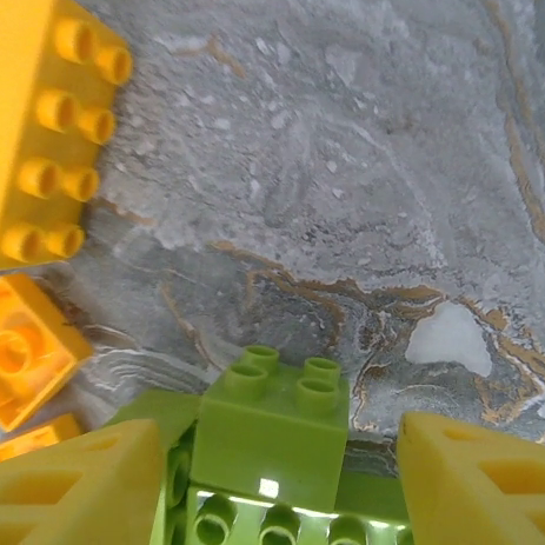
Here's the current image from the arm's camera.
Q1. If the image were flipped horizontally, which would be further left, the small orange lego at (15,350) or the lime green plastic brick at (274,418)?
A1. the lime green plastic brick

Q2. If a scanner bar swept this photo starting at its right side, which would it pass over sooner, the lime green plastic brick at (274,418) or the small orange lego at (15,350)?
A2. the lime green plastic brick

